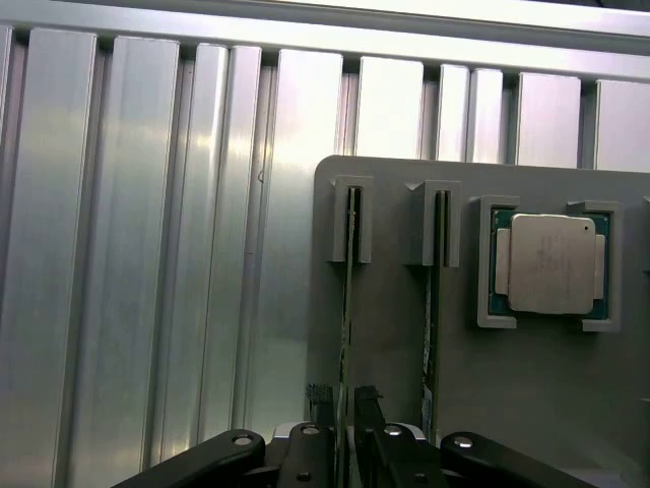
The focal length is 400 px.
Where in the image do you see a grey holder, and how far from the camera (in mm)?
(397,345), 182 mm

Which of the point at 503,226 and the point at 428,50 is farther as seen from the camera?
the point at 428,50

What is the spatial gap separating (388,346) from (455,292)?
39 millimetres

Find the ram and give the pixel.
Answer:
(348, 295)

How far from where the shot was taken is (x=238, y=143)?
0.624ft

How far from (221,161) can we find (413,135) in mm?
93

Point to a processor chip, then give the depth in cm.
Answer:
[549, 263], 17.2 cm

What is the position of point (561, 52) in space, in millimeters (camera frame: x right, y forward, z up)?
(119, 199, 99)

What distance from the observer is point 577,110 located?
0.197 metres

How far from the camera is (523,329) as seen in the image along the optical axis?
18.4cm

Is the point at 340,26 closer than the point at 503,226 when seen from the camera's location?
No

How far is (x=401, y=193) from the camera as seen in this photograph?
7.31 inches

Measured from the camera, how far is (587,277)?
6.80 inches

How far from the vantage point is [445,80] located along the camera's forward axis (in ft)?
0.642

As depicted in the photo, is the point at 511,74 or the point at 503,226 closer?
the point at 503,226

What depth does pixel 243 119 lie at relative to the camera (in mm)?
191

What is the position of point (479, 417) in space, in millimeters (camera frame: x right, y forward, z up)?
(71, 182, -77)

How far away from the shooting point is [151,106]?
0.189 m

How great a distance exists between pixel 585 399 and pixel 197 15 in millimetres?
260

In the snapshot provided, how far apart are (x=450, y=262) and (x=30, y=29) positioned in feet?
0.728
